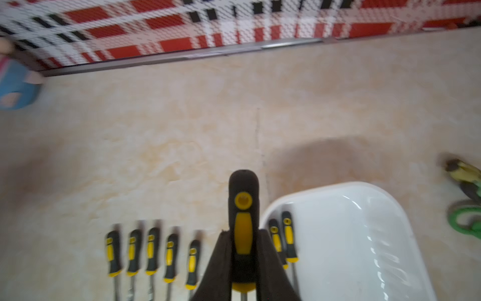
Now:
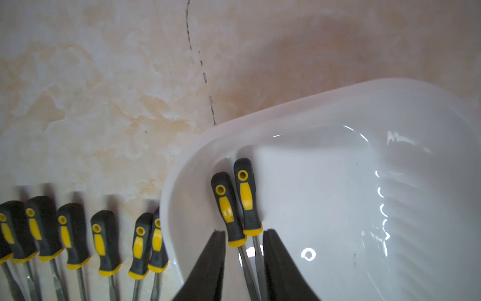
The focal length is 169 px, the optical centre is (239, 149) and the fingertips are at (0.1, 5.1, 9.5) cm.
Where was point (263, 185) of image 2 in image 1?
[299, 229]
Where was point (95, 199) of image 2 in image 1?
[188, 232]
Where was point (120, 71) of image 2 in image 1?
[216, 156]
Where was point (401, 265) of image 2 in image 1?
[392, 291]
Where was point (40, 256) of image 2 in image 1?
[146, 271]
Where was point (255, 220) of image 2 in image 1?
[293, 251]
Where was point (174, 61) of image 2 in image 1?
[248, 153]
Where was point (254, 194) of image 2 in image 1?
[293, 234]
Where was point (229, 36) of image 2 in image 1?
[278, 143]
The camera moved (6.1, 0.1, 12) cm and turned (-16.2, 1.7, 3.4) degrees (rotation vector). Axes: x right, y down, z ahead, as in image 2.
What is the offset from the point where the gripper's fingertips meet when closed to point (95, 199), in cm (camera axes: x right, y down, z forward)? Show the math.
In image 1: (188, 232)
Lens distortion: small
Without the rotation = (188, 232) rotated by (16.2, -1.7, -3.4) degrees = (191, 182)
Disparity in x = 191 − 95 = 96 px
Pixels from centre = 191 − 239 = -48 px
Depth = (focal length × move right − pixels from centre × move ahead) / disparity = (169 × 6.1 − (-48) × 12) / 96 = (1030.9 − (-576)) / 96 = 1606.9 / 96 = 16.7 cm
Right of the camera ≈ -14.3 cm
Down from the camera ≈ 4.7 cm
Offset = (right, down, depth) − fingertips = (-14.3, 4.7, 16.7) − (0.1, 5.1, 9.5) = (-14.4, -0.4, 7.2) cm
Between the fingers? no
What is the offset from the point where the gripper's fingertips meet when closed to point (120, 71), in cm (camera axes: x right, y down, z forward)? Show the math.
In image 1: (216, 156)
Lens distortion: small
Without the rotation = (216, 156) rotated by (16.2, -1.7, -3.4) degrees = (209, 109)
Disparity in x = 209 − 120 = 89 px
Pixels from centre = 209 − 239 = -30 px
Depth = (focal length × move right − pixels from centre × move ahead) / disparity = (169 × 6.1 − (-30) × 12) / 89 = (1030.9 − (-360)) / 89 = 1390.9 / 89 = 15.6 cm
Right of the camera ≈ -11.1 cm
Down from the camera ≈ -6.7 cm
Offset = (right, down, depth) − fingertips = (-11.1, -6.7, 15.6) − (0.1, 5.1, 9.5) = (-11.2, -11.8, 6.1) cm
Between the fingers? no
